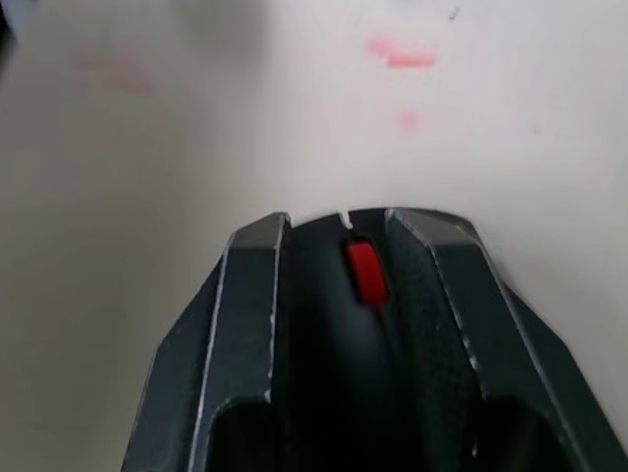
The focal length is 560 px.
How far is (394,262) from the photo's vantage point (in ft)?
0.346

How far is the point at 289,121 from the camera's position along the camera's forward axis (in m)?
0.175

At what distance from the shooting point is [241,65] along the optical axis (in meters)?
0.190

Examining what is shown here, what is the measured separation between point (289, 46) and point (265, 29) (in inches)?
0.54

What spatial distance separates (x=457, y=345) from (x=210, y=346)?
0.028 metres

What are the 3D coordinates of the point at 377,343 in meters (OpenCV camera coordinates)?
(0.011, 0.019, 0.101)

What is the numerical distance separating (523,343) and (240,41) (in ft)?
0.536

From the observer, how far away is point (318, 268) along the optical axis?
0.111m

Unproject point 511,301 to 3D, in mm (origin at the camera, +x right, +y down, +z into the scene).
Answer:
(23, 8, 69)

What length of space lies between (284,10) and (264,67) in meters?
0.032

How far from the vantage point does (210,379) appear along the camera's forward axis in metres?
0.061

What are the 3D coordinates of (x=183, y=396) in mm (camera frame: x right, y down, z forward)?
(-14, 17, 61)

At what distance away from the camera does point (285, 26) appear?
19.9cm

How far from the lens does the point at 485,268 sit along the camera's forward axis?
0.237 feet

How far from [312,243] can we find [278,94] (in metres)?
0.083

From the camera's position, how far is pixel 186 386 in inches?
2.41

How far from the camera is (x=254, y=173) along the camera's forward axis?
165 millimetres
